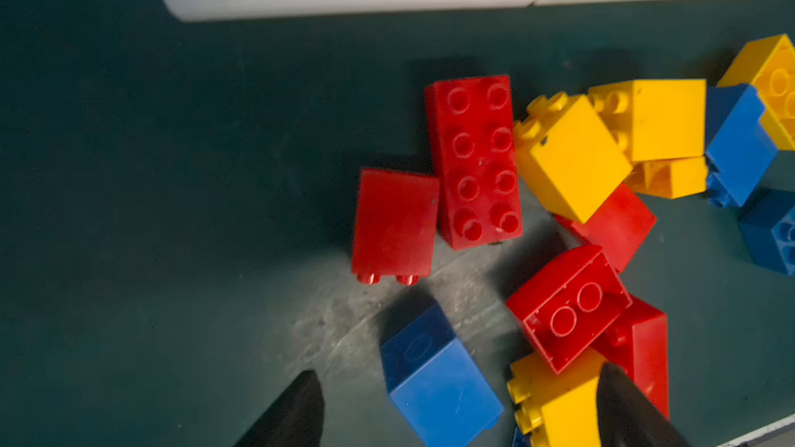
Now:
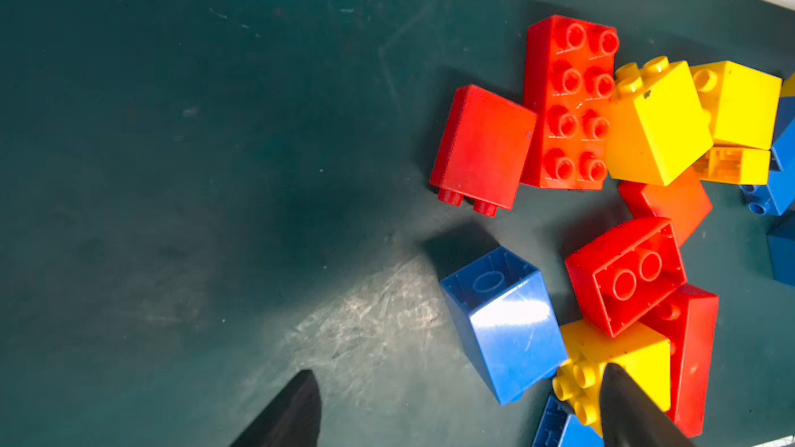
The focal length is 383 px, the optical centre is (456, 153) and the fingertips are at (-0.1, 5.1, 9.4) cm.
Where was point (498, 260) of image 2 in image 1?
[428, 324]
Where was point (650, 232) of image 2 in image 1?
[583, 265]
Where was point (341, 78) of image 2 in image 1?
[242, 189]
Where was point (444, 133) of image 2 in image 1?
[354, 216]
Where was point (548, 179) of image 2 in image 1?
[460, 241]
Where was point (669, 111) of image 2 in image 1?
[573, 150]
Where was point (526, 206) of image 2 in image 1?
[460, 256]
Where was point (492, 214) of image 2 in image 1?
[414, 281]
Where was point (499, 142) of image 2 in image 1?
[405, 217]
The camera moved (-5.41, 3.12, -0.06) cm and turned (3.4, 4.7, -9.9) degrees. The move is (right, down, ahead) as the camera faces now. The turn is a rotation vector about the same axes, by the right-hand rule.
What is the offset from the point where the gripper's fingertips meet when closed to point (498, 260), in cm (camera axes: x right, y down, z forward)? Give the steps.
Match in image 1: (428, 324)
Lens distortion: small
Without the rotation = (428, 324) rotated by (-3.4, -4.7, 9.9) degrees = (363, 344)
Shift in x = 363 − 498 = -135 px
Pixels from centre = 363 − 456 = -93 px
Depth = (focal length × move right − pixels from centre × move ahead) ÷ shift = (383 × (-5.41) − (-93) × (-0.06)) ÷ (-135) = (-2072.03 − 5.58) ÷ (-135) = -2077.61 ÷ (-135) = 15.4 cm
Right of the camera ≈ 1.7 cm
Down from the camera ≈ 4.0 cm
From the fingertips = (right, down, depth) − fingertips = (1.7, 4.0, 15.4) − (-0.1, 5.1, 9.4) = (1.8, -1.1, 6.0) cm
Between the fingers? no
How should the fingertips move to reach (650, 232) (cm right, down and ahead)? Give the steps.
Match in image 1: (583, 265)
Lens distortion: small
Without the rotation = (583, 265) rotated by (-3.4, -4.7, 9.9) degrees = (529, 305)
Shift in x = 529 − 650 = -121 px
Pixels from centre = 529 − 456 = 73 px
Depth = (focal length × move right − pixels from centre × move ahead) ÷ shift = (383 × (-5.41) − 73 × (-0.06)) ÷ (-121) = (-2072.03 − (-4.38)) ÷ (-121) = -2067.65 ÷ (-121) = 17.1 cm
Right of the camera ≈ 8.7 cm
Down from the camera ≈ 3.3 cm
From the fingertips = (right, down, depth) − fingertips = (8.7, 3.3, 17.1) − (-0.1, 5.1, 9.4) = (8.8, -1.8, 7.7) cm
Between the fingers? no
